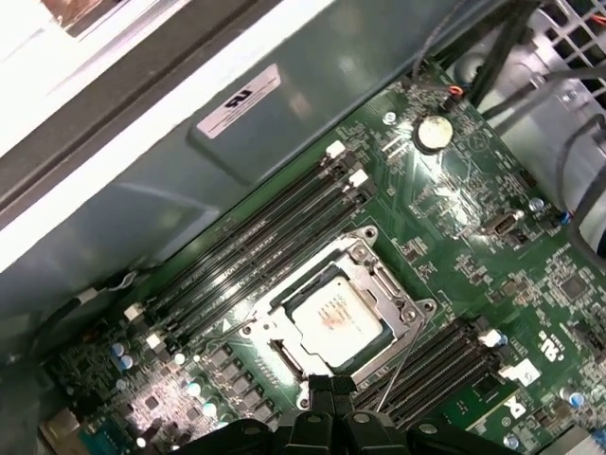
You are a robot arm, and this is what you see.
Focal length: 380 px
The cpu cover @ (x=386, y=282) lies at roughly 8.5 inches from the camera.
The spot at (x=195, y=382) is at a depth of 8.6 inches.
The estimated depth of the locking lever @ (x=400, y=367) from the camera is 8.7 inches.
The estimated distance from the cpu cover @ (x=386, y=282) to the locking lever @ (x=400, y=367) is 2.0 inches.
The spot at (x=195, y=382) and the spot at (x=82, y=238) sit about 4.9 inches from each other.
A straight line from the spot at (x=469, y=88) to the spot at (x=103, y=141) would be 8.9 inches long.
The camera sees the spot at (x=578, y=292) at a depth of 8.6 inches.
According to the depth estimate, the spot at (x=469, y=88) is 9.2 inches from the camera.
